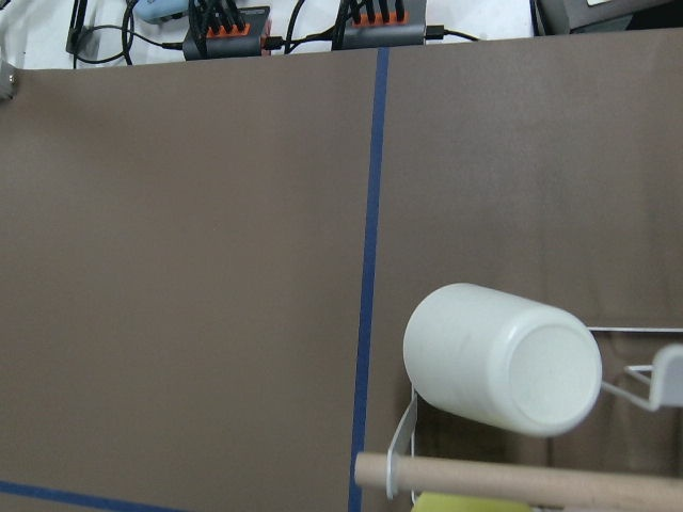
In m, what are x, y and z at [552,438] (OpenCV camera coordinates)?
(0.148, 0.131, 0.349)

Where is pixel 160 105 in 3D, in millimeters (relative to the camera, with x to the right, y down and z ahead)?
(-170, -140, 461)

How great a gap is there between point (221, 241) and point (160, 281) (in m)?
0.066

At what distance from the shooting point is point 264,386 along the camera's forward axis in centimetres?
40.1

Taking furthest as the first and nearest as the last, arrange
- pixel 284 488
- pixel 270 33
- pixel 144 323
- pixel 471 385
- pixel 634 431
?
pixel 270 33
pixel 144 323
pixel 284 488
pixel 634 431
pixel 471 385

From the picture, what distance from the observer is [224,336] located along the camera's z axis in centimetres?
41.5

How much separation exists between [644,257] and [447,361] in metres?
0.205

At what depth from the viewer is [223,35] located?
21.23 inches

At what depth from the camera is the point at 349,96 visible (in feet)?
1.381

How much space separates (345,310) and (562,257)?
170 mm

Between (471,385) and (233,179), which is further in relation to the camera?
(233,179)

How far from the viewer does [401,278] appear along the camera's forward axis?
0.390 m

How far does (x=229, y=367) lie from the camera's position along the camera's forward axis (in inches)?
16.13

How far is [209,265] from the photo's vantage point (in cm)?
42.7

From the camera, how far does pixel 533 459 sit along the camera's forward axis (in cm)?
34.9

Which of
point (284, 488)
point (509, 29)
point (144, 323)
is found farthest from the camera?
point (509, 29)

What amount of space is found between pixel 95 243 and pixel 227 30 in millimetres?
269

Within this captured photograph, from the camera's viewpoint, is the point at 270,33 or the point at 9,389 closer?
the point at 9,389

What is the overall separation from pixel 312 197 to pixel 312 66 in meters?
0.118

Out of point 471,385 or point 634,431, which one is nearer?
point 471,385

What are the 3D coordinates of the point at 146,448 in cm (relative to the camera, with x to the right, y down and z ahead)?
(-16.5, 16.4, 41.5)

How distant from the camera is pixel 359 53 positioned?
42.4 cm

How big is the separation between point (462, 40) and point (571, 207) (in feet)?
0.769
